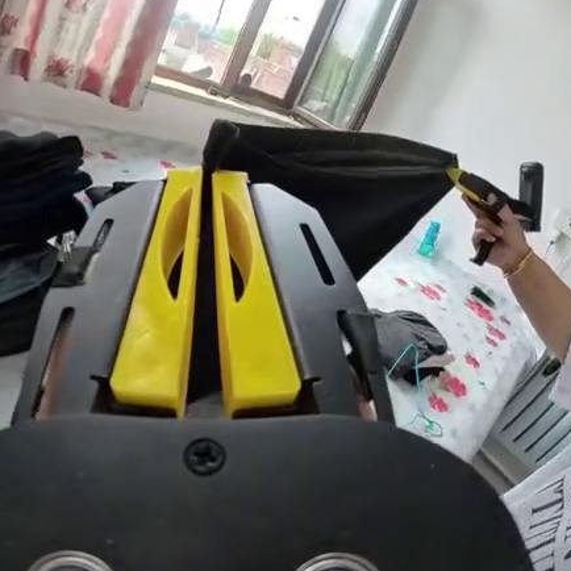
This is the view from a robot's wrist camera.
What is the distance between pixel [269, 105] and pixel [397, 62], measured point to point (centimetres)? 99 centimetres
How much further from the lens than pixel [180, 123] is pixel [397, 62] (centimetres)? 30 centimetres
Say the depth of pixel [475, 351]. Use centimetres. 161 centimetres
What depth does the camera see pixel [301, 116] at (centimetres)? 239 centimetres
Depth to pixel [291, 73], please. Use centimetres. 233 centimetres
